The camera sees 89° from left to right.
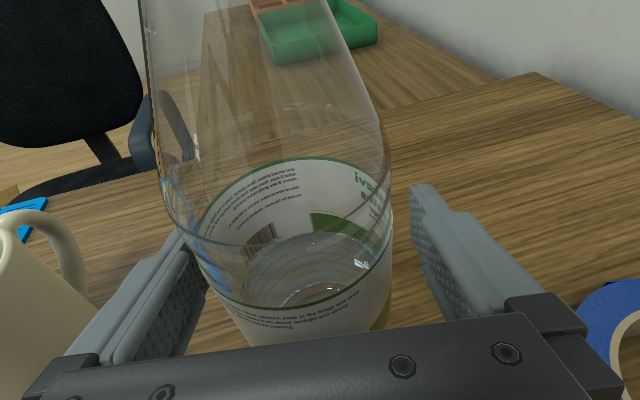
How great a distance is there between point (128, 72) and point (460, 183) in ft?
2.987

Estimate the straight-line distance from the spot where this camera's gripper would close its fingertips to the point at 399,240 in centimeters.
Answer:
10.3

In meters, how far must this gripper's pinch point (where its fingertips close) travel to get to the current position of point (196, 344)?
0.111

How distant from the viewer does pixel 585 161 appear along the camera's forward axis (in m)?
0.265

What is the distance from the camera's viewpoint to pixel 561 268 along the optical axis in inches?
7.86

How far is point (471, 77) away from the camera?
46.4cm

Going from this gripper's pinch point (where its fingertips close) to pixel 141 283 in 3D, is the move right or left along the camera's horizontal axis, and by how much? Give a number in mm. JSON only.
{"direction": "left", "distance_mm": 54}

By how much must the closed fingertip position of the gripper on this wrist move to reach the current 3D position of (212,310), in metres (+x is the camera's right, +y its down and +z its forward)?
(-0.065, 0.059, 0.060)

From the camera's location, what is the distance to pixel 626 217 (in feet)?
0.722

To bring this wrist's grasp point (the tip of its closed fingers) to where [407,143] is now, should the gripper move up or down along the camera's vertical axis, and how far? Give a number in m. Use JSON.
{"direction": "up", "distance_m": 0.069}

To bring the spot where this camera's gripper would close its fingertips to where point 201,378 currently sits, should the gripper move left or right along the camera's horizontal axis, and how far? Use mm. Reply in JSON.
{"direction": "left", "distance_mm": 17}

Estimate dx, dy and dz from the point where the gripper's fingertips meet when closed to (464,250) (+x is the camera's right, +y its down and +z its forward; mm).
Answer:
(49, 2, -55)

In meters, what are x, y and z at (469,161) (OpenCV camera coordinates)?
(0.132, -0.034, 0.285)

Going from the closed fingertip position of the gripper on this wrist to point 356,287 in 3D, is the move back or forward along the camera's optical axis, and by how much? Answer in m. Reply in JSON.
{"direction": "back", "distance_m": 0.066}

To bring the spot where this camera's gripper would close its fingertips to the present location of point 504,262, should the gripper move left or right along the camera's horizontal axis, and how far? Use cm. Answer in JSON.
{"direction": "right", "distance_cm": 5.7}

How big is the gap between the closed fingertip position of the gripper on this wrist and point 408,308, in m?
0.089

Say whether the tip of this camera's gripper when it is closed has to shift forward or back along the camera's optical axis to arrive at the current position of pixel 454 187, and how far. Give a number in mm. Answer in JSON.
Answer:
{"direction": "forward", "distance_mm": 111}

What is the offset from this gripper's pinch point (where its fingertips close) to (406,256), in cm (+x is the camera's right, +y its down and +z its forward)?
(6.5, 2.6, 6.9)

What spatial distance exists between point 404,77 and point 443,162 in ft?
0.845

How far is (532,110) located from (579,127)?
4.5cm
